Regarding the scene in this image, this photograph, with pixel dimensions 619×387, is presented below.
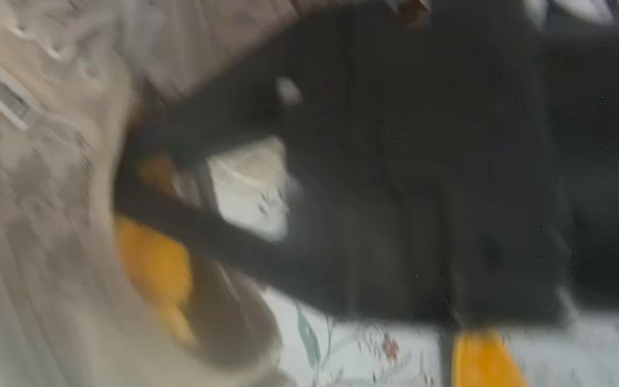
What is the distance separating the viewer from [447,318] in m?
0.122

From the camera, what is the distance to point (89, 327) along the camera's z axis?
0.149 m

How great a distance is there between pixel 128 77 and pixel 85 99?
1.5 cm

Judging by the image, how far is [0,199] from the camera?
0.148 metres

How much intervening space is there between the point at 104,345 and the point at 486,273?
96 mm

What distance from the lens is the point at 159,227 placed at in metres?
0.148

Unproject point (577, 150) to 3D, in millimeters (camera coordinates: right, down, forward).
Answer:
(44, -9, 123)

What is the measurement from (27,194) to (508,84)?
122 millimetres

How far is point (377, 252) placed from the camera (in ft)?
0.410

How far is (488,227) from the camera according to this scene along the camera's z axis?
119 millimetres

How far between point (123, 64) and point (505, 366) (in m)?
0.347

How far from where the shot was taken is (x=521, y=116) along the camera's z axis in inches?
4.75

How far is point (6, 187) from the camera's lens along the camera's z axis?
0.484 ft

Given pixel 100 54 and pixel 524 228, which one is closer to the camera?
pixel 524 228

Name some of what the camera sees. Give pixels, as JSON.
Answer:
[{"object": "beige lace-up shoe", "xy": [13, 110]}, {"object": "yellow insole", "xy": [155, 260]}]

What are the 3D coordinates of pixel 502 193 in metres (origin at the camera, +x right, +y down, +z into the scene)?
(0.032, -0.001, 0.119)
